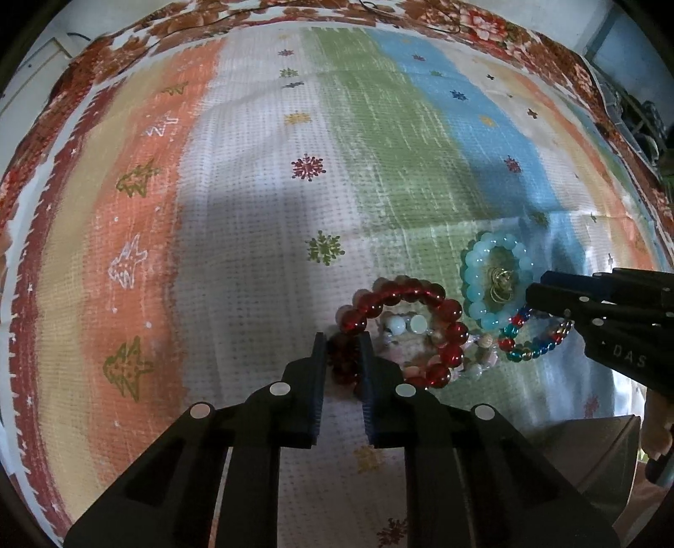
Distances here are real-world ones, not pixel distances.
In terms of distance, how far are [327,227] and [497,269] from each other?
0.385 feet

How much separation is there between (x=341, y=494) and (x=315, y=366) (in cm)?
7.8

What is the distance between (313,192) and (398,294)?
0.082 metres

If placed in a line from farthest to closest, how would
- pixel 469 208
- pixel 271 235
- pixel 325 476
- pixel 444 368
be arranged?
pixel 469 208, pixel 271 235, pixel 444 368, pixel 325 476

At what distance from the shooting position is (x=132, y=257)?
0.417 ft

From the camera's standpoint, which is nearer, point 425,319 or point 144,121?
point 425,319

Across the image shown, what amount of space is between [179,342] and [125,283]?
58 mm

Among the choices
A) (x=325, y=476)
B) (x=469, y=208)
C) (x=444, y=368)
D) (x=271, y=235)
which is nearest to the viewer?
(x=325, y=476)

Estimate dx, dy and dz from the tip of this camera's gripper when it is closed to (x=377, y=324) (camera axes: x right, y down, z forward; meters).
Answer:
(0.019, -0.010, 0.004)

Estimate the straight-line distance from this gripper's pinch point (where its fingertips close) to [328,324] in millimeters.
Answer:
13

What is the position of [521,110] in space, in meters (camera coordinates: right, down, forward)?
(0.264, -0.246, 0.249)

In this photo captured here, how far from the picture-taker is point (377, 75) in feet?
0.723

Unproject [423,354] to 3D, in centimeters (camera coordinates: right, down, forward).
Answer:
(4.5, 4.1, 13.2)

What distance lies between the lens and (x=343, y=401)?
0.386 feet

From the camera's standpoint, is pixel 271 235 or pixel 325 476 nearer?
pixel 325 476

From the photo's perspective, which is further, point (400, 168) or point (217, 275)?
point (400, 168)

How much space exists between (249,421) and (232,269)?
92 millimetres

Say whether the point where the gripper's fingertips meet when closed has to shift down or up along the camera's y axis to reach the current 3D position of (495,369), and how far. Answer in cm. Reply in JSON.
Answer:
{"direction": "down", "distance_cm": 2.2}

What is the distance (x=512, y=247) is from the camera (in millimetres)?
162

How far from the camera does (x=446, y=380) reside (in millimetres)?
122

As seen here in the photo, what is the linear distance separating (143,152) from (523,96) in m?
0.544

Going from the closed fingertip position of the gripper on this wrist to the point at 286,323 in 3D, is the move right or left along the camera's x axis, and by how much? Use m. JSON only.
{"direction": "left", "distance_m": 0.028}

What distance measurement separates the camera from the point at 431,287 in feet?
0.459

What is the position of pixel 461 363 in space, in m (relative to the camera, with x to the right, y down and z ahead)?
(0.067, 0.048, 0.128)

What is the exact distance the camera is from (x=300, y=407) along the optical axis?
0.072 meters

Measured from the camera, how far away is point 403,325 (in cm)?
13.3

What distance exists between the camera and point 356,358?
0.403ft
